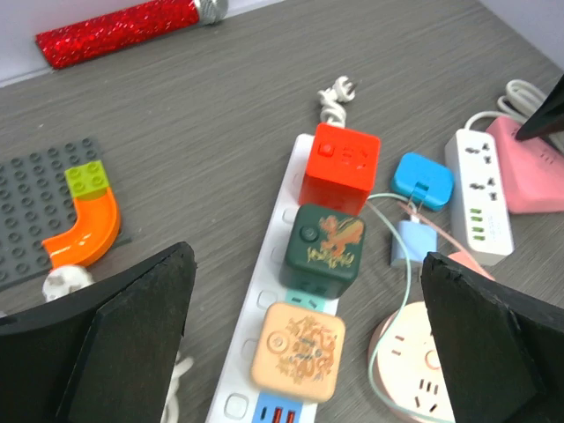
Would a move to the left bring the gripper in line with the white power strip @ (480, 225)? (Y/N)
N.
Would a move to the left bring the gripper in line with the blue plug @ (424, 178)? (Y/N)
N.
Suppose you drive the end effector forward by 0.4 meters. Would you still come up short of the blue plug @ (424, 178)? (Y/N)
N.
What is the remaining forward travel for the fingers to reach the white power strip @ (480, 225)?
Still 6.3 inches.
